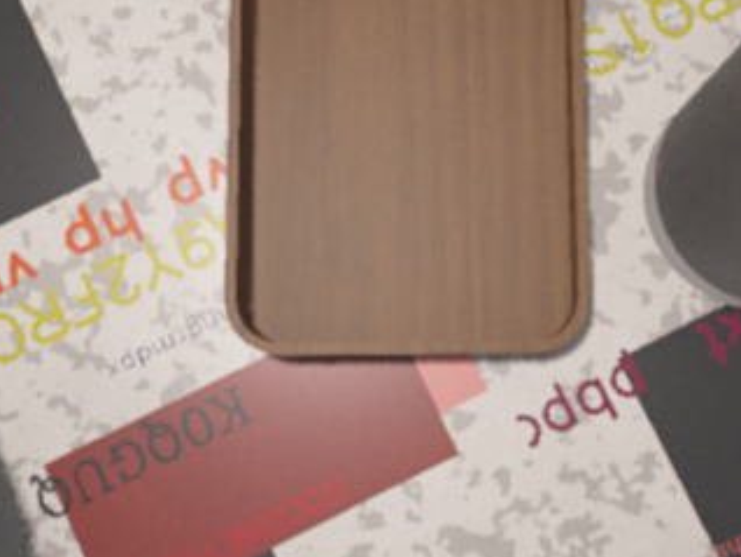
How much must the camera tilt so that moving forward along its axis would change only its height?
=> 6 degrees
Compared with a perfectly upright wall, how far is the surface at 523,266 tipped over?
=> 90 degrees
